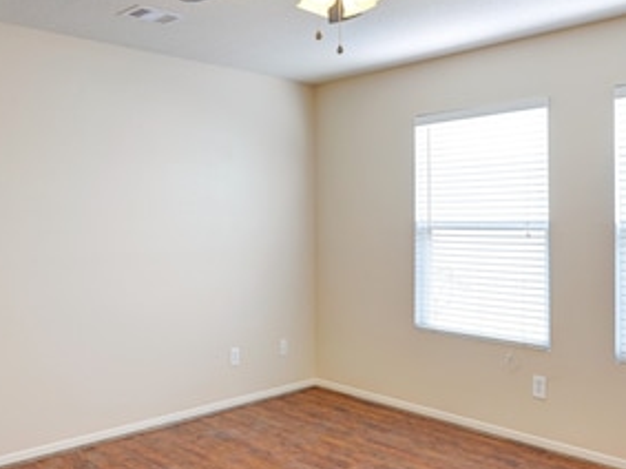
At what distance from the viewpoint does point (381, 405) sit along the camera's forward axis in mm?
4854

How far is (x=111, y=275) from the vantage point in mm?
3976

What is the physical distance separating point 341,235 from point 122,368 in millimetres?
2004

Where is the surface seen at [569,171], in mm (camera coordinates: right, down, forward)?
(1461, -375, 3962)

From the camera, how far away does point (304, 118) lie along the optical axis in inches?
206

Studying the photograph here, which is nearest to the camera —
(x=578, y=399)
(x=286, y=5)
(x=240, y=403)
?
(x=286, y=5)

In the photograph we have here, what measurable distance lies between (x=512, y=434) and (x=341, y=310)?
1.53 meters

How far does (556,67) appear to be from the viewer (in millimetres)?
3989

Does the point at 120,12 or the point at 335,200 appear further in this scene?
the point at 335,200

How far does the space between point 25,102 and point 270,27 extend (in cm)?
149

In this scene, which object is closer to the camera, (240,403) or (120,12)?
(120,12)

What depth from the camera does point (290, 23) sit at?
3595 millimetres

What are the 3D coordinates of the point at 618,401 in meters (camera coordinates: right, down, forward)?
(1.64, 0.91, 3.82)

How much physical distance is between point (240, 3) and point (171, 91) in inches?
48.9

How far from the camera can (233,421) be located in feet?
14.5

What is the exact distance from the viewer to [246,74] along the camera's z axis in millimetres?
4783

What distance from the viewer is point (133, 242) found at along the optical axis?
4.10 meters

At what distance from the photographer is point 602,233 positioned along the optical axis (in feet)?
12.6

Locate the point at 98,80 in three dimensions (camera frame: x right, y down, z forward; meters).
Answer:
(-1.36, -0.97, 3.87)

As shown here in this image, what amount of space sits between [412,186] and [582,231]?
1185mm

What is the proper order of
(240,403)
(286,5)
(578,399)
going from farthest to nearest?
(240,403)
(578,399)
(286,5)

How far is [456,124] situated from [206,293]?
207 cm
